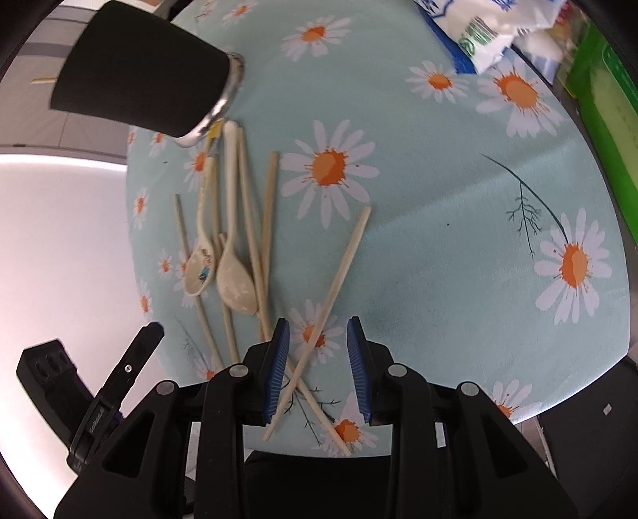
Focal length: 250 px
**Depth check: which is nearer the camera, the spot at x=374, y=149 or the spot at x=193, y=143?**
The spot at x=374, y=149, I think.

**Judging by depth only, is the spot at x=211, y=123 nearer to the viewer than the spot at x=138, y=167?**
Yes.

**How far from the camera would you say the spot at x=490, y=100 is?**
Its depth is about 3.5 in.

